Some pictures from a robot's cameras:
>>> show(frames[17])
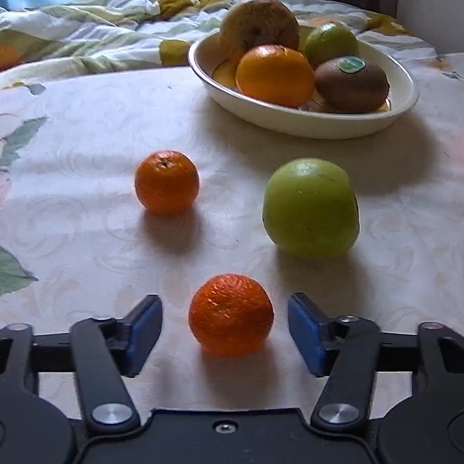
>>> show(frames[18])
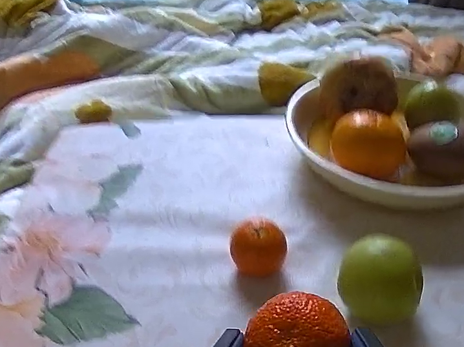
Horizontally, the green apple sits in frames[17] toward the right.
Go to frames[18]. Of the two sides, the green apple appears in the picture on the right.
